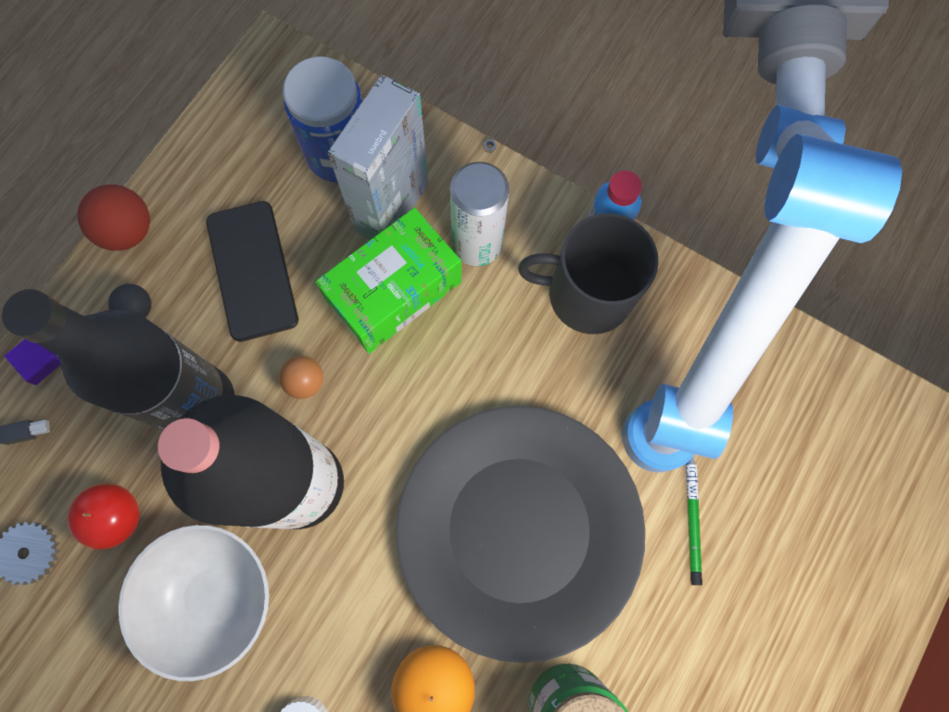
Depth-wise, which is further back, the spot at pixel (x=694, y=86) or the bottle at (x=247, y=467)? spot at pixel (x=694, y=86)
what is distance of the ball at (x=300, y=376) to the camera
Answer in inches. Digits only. 28.1
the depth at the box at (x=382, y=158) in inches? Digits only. 25.2
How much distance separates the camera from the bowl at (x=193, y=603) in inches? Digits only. 27.5
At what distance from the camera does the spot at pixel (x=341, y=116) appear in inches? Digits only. 27.4
